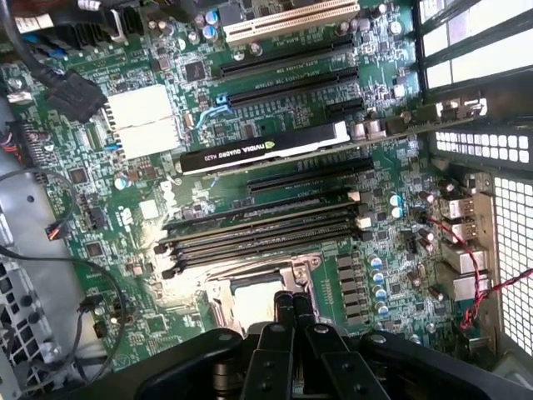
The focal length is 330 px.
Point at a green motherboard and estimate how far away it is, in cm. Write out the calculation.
Pixel: (134, 196)
Opposite edges: (77, 191), (430, 169)
Span in the image = √((430 − 77)² + (191 − 169)²) = 354 px
Real span ≈ 26.6 cm
Distance from the camera = focal length × real span ÷ span in the image = 330 × 26.6 ÷ 354 = 24.8 cm
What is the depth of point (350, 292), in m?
0.257
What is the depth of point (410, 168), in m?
0.239
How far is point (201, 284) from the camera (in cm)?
26.4
